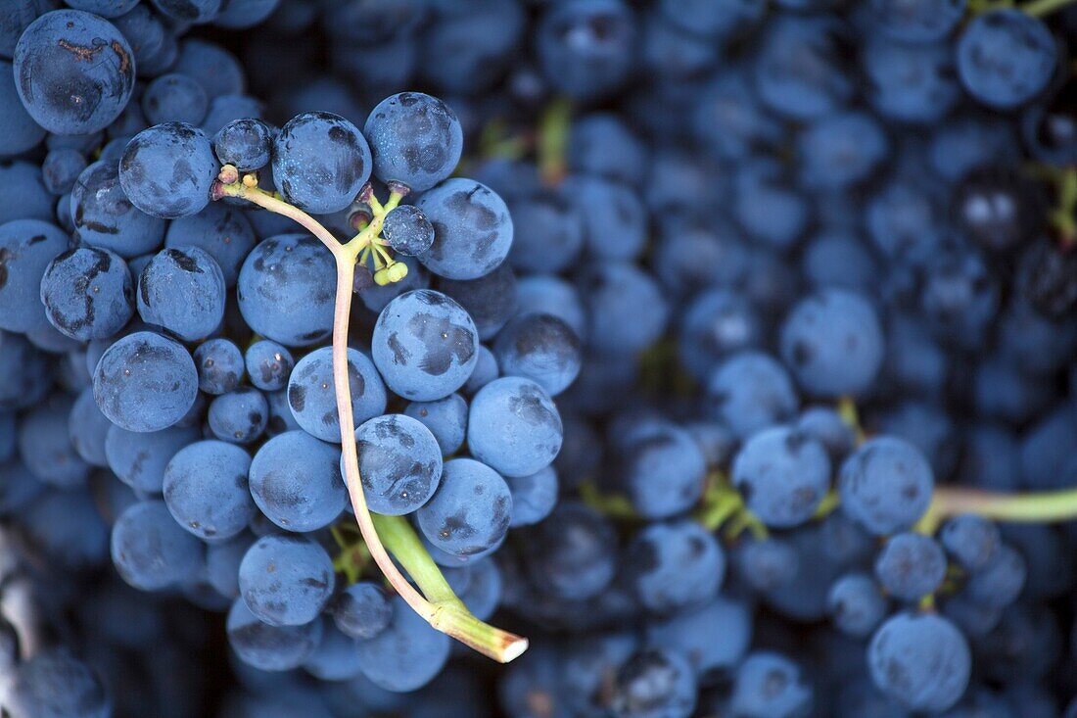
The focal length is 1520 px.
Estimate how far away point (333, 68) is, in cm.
23.9
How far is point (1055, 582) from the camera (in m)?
0.241
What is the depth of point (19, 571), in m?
0.229
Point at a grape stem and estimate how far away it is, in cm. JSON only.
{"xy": [398, 538], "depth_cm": 19.0}
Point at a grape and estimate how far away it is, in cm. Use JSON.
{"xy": [74, 71], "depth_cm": 18.8}
